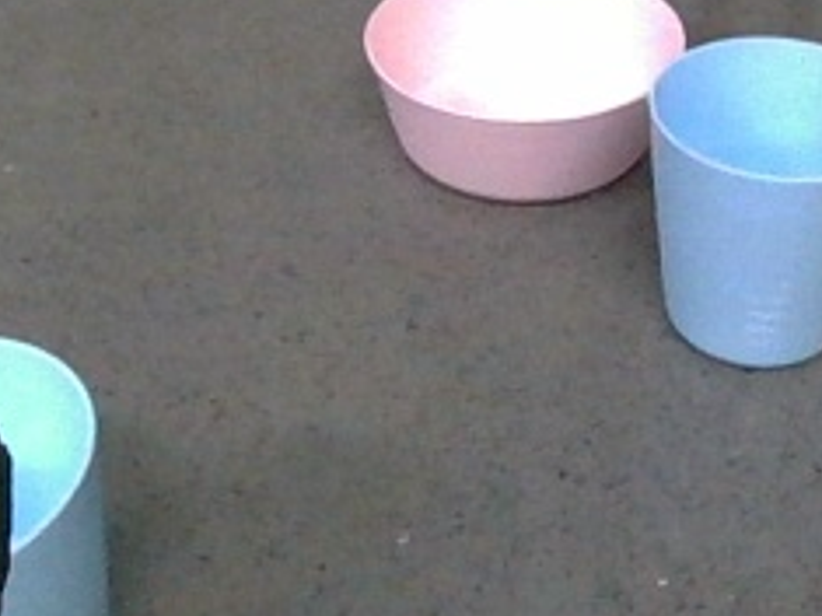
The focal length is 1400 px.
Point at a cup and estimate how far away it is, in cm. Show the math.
Pixel: (781, 134)
Edges: (781, 40), (781, 365)
Size in the image = 365 - 40 = 325 px
True size ≈ 10.3 cm
Depth = focal length × true size / size in the image = 1400 × 10.3 / 325 = 44.4 cm
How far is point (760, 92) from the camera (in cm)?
45.1
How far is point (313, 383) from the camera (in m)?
0.437
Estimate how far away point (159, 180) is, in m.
0.532
